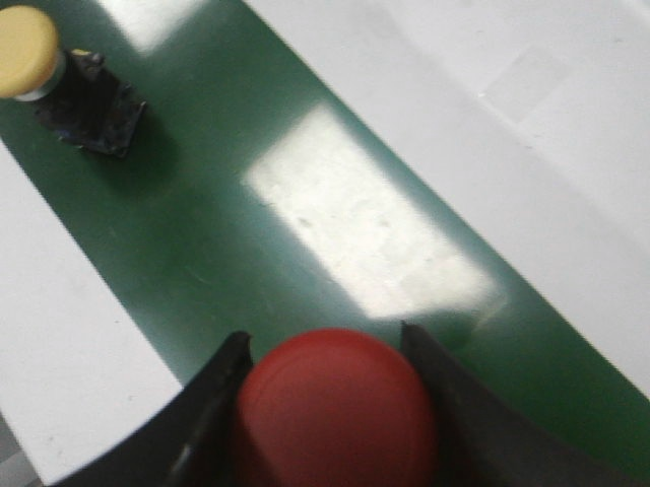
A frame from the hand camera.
Let me check the distance from the point at (494, 411) to the point at (322, 235). Answer in cm.
around 16.3 centimeters

What depth does the camera see the point at (322, 235) at, in cm?
around 23.6 centimeters

If you measured straight from the point at (640, 46) to the point at (285, 419) with a ruler, what would you get, in cm?
around 32.3 centimeters

What's the camera's distance to the point at (494, 411), in cm?
around 7.7 centimeters

